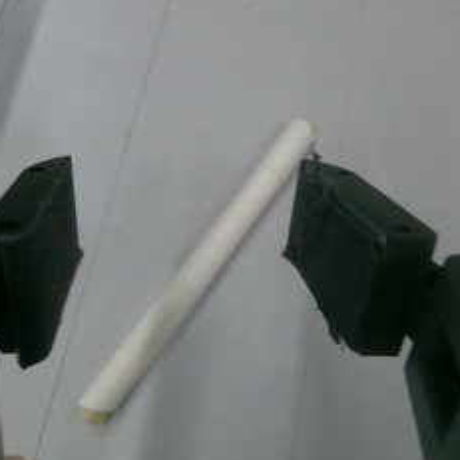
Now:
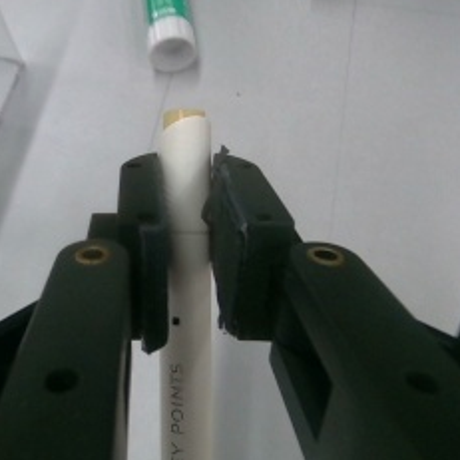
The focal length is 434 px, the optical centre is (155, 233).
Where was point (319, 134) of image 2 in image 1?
[333, 35]
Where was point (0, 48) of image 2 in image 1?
out of view
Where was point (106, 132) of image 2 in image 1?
[107, 37]
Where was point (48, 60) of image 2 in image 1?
out of view
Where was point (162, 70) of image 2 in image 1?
out of view
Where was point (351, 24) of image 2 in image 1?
out of view
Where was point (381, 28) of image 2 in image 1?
out of view
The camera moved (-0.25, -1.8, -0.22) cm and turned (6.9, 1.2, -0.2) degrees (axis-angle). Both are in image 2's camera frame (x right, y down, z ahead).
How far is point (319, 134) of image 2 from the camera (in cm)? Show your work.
Match in image 1: (333, 35)
Lens distortion: small
Corrected for the turn = (333, 35) rotated by (-6.9, -1.2, 0.2) degrees = (315, 97)
Parallax in y = 97 − 134 = -37 px
Pixels from centre = 97 − 233 = -136 px
Depth = (focal length × move down − pixels from centre × move ahead) ÷ parallax = (434 × (-1.8) − (-136) × (-0.22)) ÷ (-37) = (-781.2 − 29.92) ÷ (-37) = -811.12 ÷ (-37) = 21.9 cm
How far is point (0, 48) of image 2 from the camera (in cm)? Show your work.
Match in image 1: out of view, so can't triangulate
Estimated depth ≈ 22.3 cm
